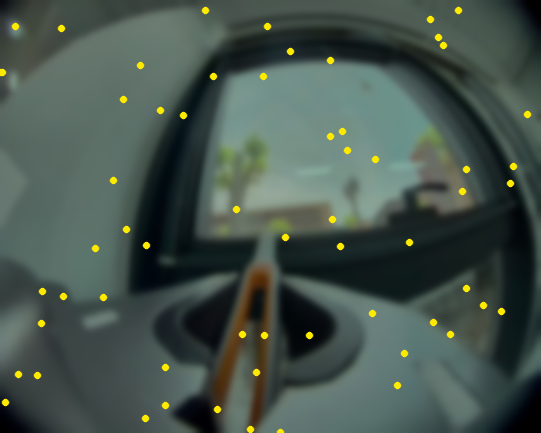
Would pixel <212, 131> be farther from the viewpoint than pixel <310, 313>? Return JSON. {"estimate": true}
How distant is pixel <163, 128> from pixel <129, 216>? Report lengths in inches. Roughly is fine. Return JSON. {"estimate_in": 7}
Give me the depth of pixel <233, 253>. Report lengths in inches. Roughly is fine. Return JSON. {"estimate_in": 7}
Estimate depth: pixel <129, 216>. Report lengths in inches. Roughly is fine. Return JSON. {"estimate_in": 6}
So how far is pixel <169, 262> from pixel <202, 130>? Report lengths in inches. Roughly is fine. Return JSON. {"estimate_in": 11}
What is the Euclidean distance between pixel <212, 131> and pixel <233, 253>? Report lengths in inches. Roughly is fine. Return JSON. {"estimate_in": 11}
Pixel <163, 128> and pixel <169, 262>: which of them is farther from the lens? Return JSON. {"estimate": "pixel <163, 128>"}
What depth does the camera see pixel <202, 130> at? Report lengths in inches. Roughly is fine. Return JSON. {"estimate_in": 10}
